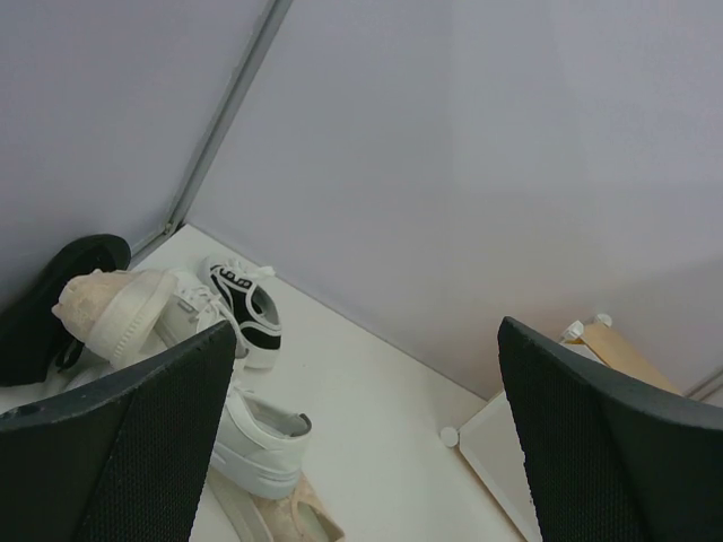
When the beige shoe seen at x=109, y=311 is moved to the white sneaker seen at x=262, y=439, does it go right or left in the photo?
=> right
In the camera image, is the white sneaker up or down from the beige shoe?
=> down
